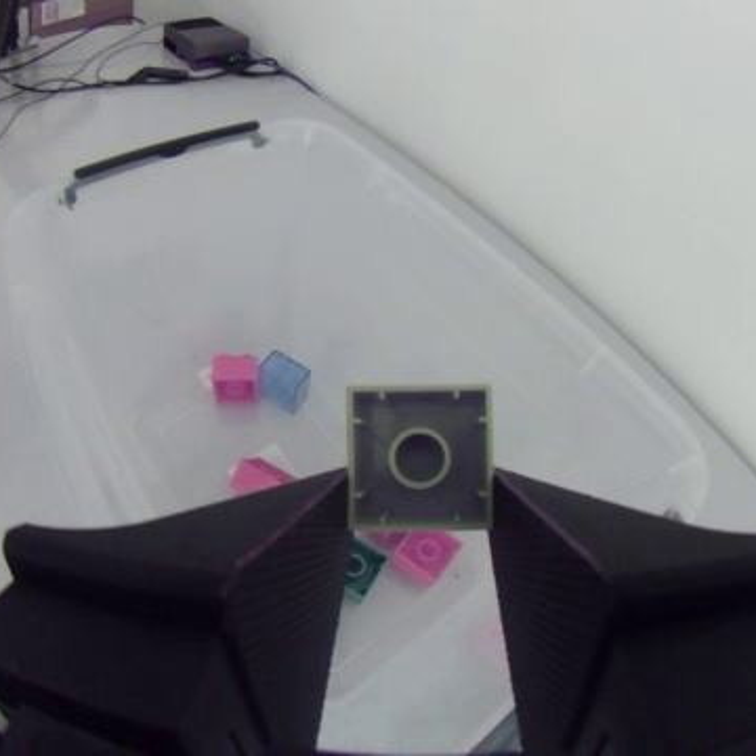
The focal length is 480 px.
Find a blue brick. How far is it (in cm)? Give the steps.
Location: (284, 376)
Edges: (262, 368), (307, 394)
Apparent span = √((307 - 262)² + (394 - 368)²) = 52 px
Real span ≈ 3.6 cm
Distance = focal length · real span / apparent span = 480 · 3.6 / 52 = 33.2 cm
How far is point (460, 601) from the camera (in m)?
0.275
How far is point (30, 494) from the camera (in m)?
0.228
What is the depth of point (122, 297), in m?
0.232
